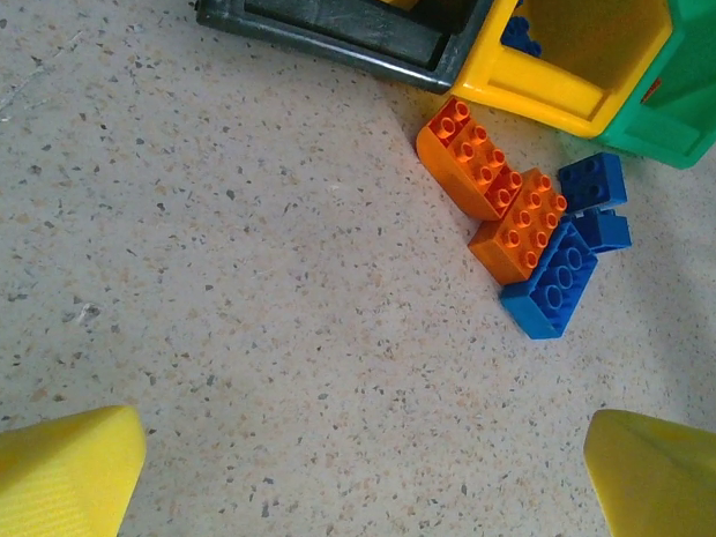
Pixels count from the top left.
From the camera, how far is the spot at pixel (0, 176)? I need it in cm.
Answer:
roughly 14.7 cm
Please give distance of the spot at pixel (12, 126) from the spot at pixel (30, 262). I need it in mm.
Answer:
roughly 48 mm
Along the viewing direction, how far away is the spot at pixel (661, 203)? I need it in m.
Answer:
roughly 0.369 m
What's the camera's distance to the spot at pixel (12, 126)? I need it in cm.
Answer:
roughly 15.1 cm
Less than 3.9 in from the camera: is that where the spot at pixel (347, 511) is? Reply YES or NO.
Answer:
NO
